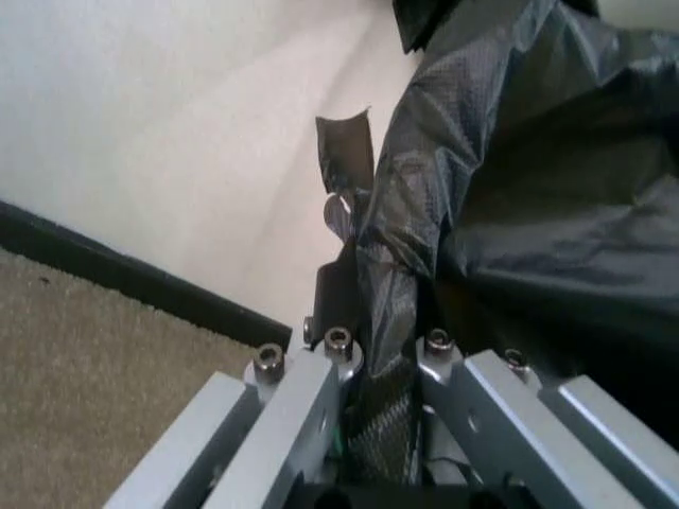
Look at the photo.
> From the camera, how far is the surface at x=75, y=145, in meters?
About 0.336 meters
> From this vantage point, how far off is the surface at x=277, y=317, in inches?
About 20.4 inches
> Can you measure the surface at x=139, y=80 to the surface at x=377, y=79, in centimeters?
About 22.2 centimeters
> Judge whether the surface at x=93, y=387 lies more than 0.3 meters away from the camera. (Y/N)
Y
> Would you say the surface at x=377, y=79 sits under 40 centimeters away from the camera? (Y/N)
Y
